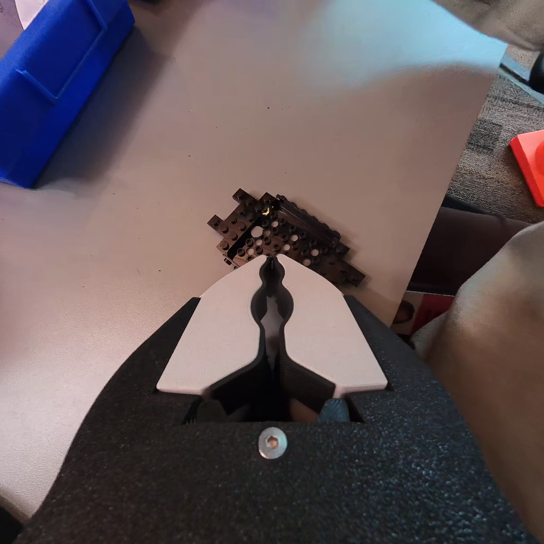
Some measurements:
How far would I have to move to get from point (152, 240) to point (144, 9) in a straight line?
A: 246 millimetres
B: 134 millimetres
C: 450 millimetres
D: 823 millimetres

A

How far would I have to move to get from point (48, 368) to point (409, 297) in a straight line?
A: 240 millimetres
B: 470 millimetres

A

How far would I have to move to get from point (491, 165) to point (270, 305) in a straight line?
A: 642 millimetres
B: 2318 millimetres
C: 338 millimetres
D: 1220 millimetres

D

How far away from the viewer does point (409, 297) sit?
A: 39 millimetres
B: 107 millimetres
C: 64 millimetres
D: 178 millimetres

D

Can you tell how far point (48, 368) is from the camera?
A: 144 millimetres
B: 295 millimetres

A

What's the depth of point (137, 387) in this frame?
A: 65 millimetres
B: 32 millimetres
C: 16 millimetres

A

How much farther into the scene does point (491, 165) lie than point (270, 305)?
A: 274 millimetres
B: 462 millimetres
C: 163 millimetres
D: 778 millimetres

D

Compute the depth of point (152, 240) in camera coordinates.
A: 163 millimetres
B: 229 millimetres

A

